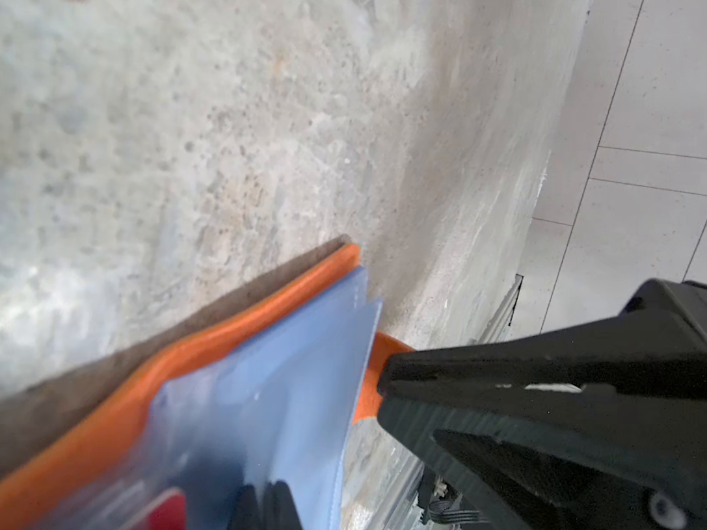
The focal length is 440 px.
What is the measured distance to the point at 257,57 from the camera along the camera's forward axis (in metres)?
0.071

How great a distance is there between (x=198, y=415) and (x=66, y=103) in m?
0.053

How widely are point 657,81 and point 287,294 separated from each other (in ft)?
2.173

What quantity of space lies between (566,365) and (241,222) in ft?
0.330

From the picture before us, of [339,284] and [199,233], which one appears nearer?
[199,233]

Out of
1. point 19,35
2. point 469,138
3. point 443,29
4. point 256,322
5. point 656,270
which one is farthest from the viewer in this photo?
point 656,270

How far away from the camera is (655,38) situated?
59.6 cm

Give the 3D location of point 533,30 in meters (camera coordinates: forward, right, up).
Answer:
(0.291, 0.104, 0.133)

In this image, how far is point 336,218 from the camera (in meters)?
0.115

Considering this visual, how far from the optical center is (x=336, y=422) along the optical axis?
0.431 ft

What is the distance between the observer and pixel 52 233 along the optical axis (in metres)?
0.046

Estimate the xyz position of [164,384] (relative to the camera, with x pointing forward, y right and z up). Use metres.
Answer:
(0.067, -0.031, -0.018)

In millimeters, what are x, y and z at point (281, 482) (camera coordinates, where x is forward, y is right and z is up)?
(90, -16, -42)

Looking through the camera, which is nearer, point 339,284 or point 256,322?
point 256,322

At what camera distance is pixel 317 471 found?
12.8 cm

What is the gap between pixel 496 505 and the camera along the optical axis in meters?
0.132

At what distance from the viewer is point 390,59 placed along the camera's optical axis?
119 millimetres

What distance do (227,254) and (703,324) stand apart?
0.435ft

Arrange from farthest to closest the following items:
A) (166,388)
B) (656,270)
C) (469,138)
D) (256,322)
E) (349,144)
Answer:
(656,270) > (469,138) > (349,144) > (256,322) > (166,388)

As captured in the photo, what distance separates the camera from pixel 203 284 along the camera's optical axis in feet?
0.240

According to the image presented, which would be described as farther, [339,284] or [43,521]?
[339,284]

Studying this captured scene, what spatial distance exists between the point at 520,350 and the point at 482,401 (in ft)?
0.073
